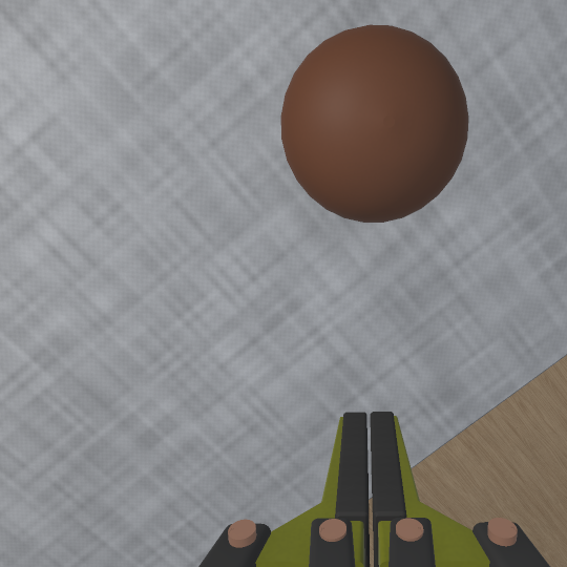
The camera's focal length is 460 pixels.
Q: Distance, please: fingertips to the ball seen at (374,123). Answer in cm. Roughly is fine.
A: 9 cm
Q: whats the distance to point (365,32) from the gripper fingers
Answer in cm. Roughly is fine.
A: 12 cm
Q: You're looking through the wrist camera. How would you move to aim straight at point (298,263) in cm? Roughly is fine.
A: 3 cm left and 3 cm up
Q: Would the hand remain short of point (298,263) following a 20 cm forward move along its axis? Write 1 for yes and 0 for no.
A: 0
